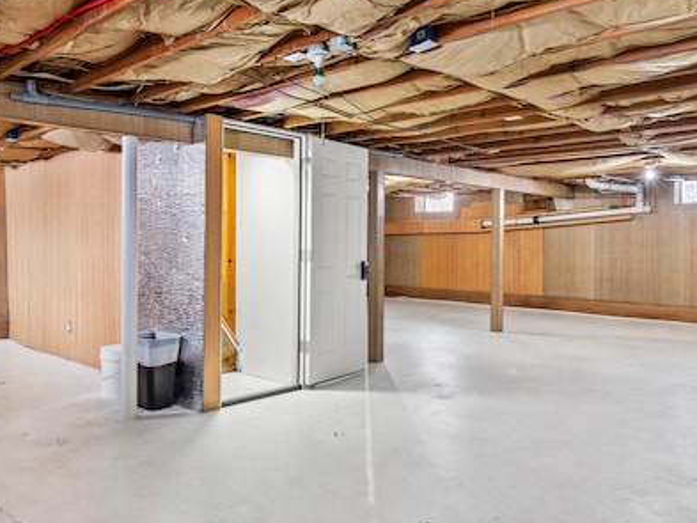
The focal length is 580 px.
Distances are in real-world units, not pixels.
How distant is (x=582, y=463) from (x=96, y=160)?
471cm

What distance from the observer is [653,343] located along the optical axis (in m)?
7.34

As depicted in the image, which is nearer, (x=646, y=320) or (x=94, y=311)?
(x=94, y=311)

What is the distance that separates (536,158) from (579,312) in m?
4.14

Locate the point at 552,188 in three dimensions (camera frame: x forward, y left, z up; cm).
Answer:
(964, -331, 121)

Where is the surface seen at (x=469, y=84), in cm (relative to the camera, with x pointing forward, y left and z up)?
(354, -73, 109)

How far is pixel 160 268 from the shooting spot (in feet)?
14.6

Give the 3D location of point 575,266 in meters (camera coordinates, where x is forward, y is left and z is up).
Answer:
(10.18, -3.86, -0.07)

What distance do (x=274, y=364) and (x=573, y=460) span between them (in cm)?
256

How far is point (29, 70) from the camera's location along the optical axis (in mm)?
3200

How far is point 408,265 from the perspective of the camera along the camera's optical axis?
1242 centimetres

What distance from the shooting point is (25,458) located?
3.31 meters

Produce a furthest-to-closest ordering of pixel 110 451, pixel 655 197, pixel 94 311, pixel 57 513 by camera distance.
pixel 655 197 → pixel 94 311 → pixel 110 451 → pixel 57 513

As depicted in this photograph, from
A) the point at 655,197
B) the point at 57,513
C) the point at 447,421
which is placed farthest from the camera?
the point at 655,197

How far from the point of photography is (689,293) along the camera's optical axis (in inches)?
359

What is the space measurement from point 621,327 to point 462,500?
262 inches

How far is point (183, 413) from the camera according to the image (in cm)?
414

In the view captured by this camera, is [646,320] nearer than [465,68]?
No

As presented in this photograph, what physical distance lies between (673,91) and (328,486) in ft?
10.1

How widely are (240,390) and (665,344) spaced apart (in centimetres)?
527

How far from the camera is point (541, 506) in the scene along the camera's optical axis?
9.47 feet

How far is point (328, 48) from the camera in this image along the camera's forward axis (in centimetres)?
275

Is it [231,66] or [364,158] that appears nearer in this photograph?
[231,66]
